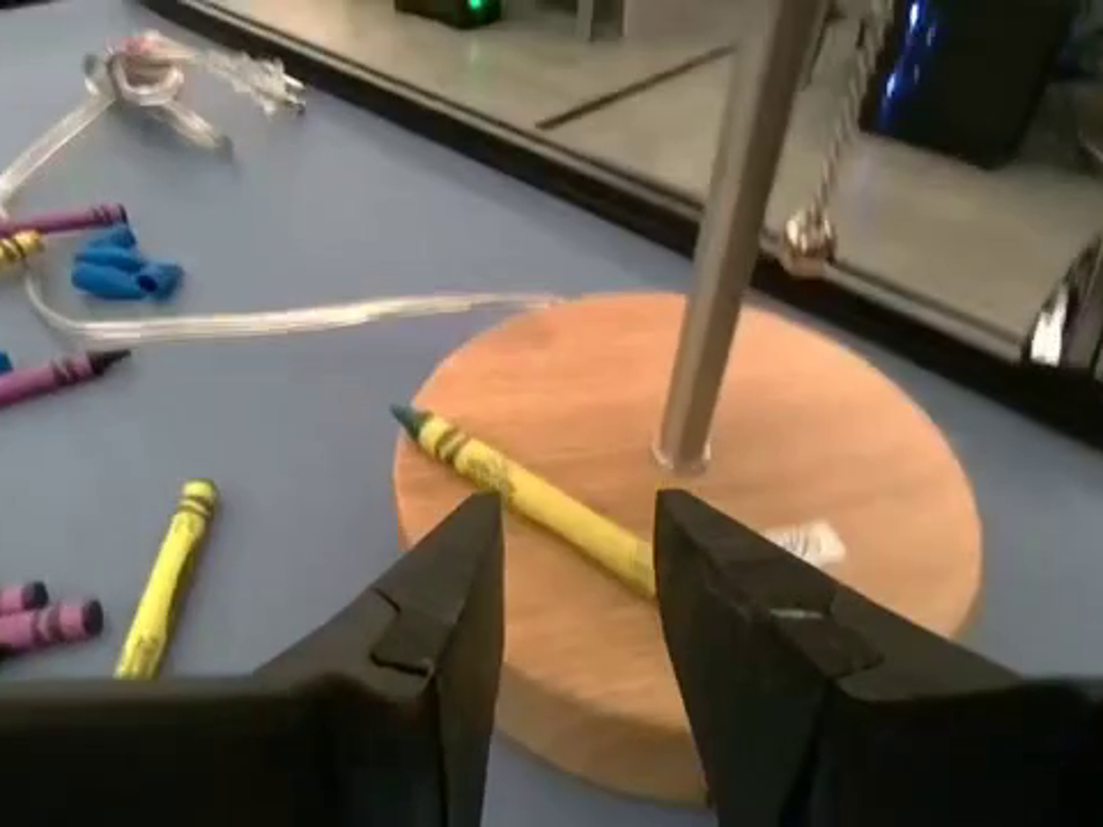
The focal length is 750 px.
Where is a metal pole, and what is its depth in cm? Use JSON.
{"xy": [775, 47], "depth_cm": 11.5}
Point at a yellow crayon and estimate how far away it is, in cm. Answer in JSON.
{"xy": [143, 653], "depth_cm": 16.9}
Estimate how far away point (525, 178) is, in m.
0.357
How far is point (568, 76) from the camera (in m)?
2.714
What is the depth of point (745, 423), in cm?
18.7
